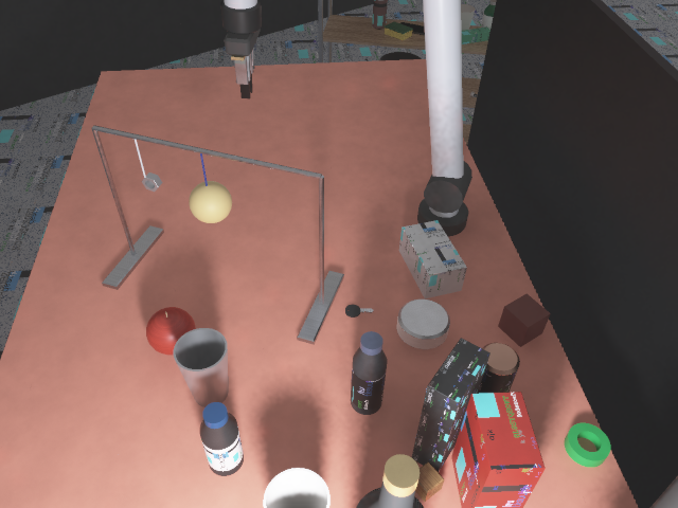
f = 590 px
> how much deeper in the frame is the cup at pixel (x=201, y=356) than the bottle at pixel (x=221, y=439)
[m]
Close to 0.133 m.
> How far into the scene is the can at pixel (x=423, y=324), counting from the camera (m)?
About 0.956 m.
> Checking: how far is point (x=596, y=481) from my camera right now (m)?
Roughly 0.810 m from the viewpoint.
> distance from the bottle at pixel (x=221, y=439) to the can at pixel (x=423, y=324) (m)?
Best guess: 0.373 m.
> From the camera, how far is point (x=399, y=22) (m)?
2.662 m, roughly.
